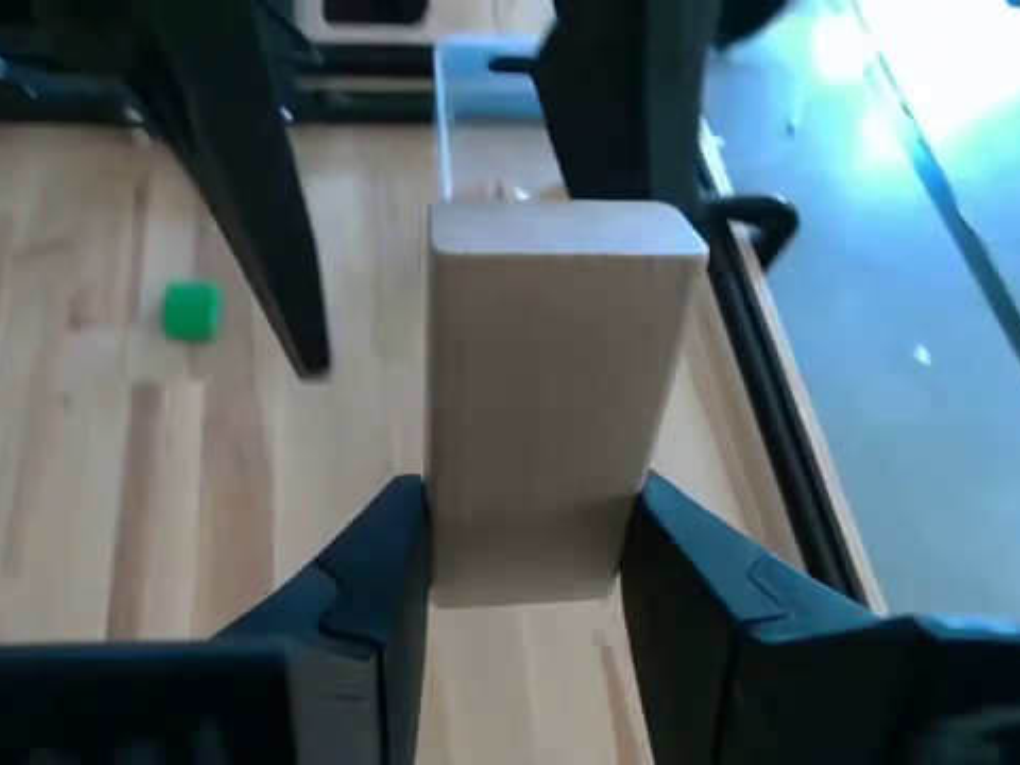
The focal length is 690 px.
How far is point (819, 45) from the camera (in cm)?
214.2
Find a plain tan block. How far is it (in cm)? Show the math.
Location: (562, 364)
Endpoints: (428, 403), (666, 405)
Span in the image = √((666 − 428)² + (405 − 403)²) = 238 px
Physical span ≈ 2.9 cm
Distance = focal length × physical span ÷ span in the image = 690 × 2.9 ÷ 238 = 8.4 cm
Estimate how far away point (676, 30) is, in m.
0.110
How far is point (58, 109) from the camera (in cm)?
50.8
